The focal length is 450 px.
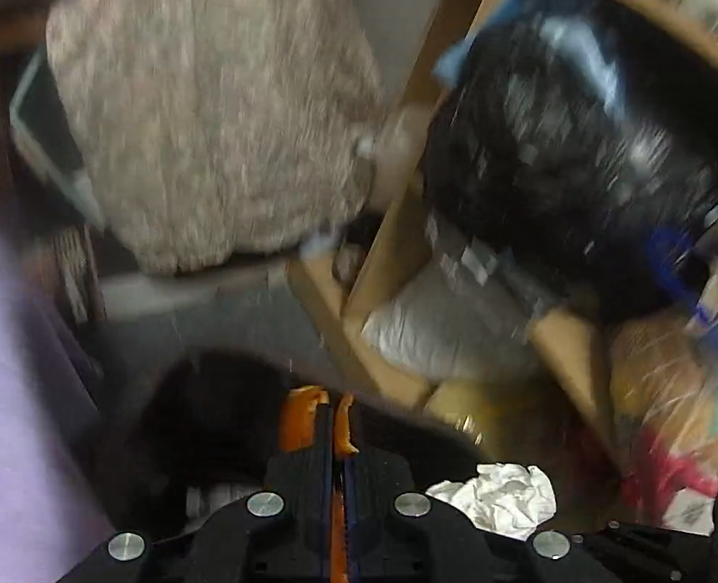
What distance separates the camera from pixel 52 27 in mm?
358

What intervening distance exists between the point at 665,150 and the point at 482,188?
213 mm

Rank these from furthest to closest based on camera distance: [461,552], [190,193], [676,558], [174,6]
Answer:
1. [190,193]
2. [174,6]
3. [676,558]
4. [461,552]

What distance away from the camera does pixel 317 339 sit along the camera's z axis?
39.61 inches

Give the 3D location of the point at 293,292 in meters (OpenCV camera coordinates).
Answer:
(-0.156, 0.002, 1.067)

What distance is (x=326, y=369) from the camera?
96.4cm

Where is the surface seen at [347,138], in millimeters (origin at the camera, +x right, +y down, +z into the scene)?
(-20, -279, 783)

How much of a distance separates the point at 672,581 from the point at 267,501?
209 millimetres

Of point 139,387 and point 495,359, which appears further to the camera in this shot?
point 495,359

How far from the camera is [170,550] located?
0.066 metres

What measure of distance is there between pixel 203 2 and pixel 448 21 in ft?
1.561

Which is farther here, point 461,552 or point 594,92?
point 594,92

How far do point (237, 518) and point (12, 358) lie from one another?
0.131 meters

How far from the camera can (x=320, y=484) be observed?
86mm

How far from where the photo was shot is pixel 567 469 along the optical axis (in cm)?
71.3

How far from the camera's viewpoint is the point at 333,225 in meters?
0.867

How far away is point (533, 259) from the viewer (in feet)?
1.547

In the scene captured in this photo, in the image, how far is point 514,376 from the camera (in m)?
0.736

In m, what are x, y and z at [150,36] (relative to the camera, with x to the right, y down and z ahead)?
(-0.245, -0.309, 0.431)

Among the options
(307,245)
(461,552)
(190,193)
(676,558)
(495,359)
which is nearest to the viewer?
(461,552)

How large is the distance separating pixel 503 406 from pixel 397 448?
1.598ft

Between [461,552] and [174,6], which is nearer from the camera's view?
[461,552]

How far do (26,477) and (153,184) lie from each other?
549 millimetres
